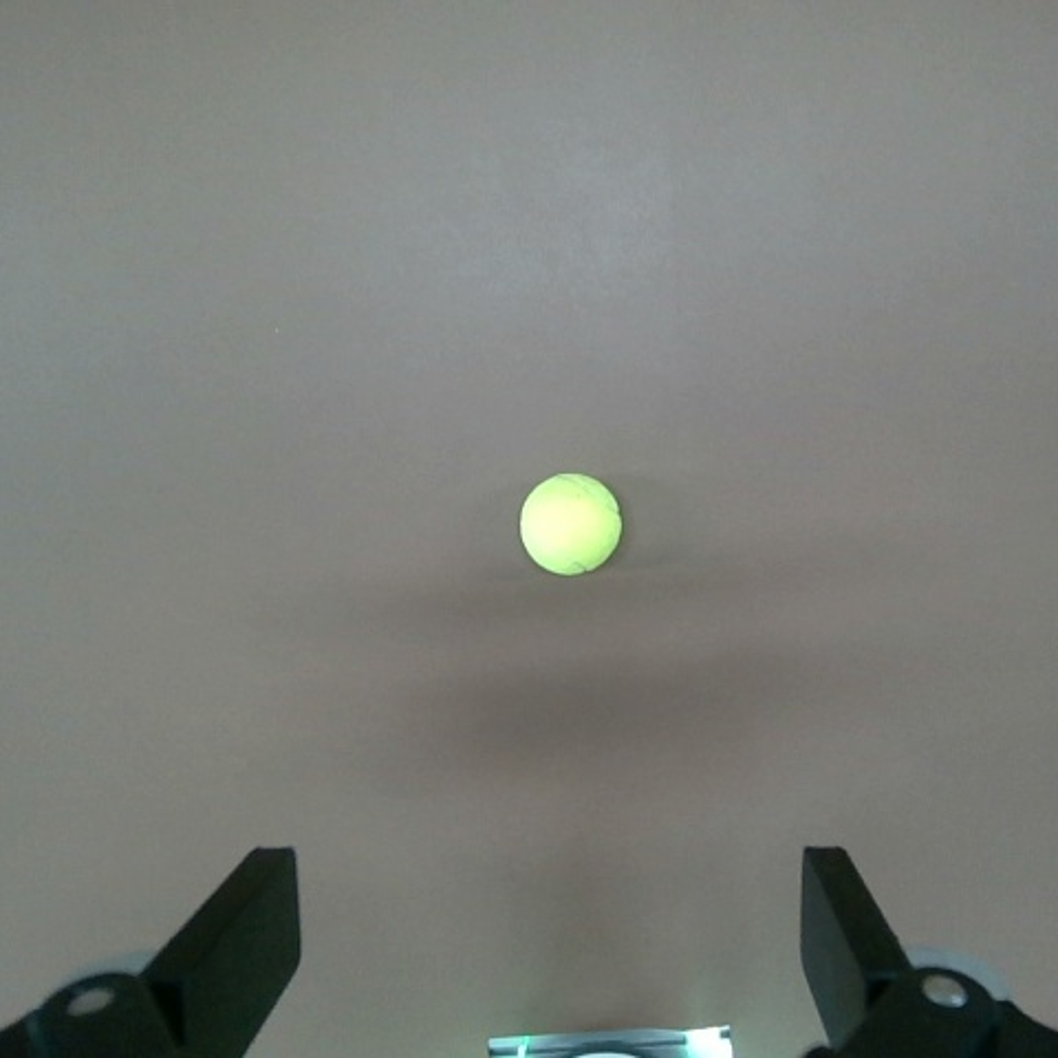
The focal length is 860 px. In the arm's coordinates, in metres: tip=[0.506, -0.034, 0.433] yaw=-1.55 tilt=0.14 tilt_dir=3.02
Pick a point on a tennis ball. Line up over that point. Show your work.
Tennis ball: at (571, 523)
Spot straight below the gripper: (601, 494)
Gap right in the image ≈ -0.018 m
Gap up in the image ≈ -0.015 m
Image right, in the arm's axes = (cos(yaw), sin(yaw)) = (cos(-1.55), sin(-1.55)) = (0.021, -1.000)
Image up, in the arm's axes = (-sin(yaw), cos(yaw)) = (1.000, 0.021)
Move = gap right × image right + gap up × image up = -0.018 × (0.021, -1.000) + (-0.015) × (1.000, 0.021) = (-0.015, 0.018) m
New position = tip + move = (0.506, -0.034) + (-0.015, 0.018) = (0.491, -0.016) m
Length of the move = √((-0.015)² + 0.018²) = 0.023 m
Lined up to begin with (within 0.02 m)? 0.023 ≥ 0.02, so no
